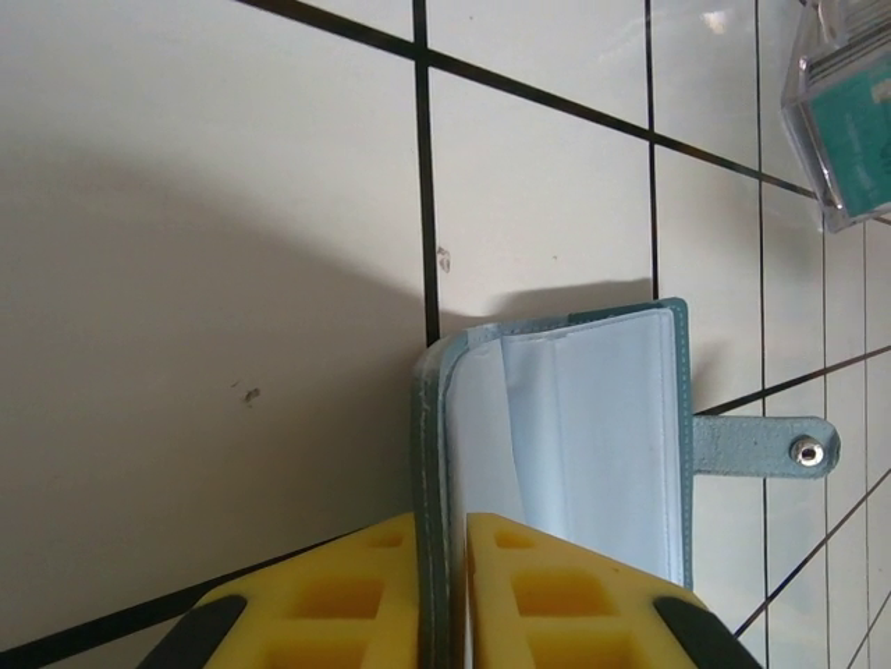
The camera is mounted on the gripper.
The strap — how wide is it in reality? No need to be exact.
Approximately 18 mm.

The strap is how far from the camera? No need to be exact.
Estimated at 172 mm.

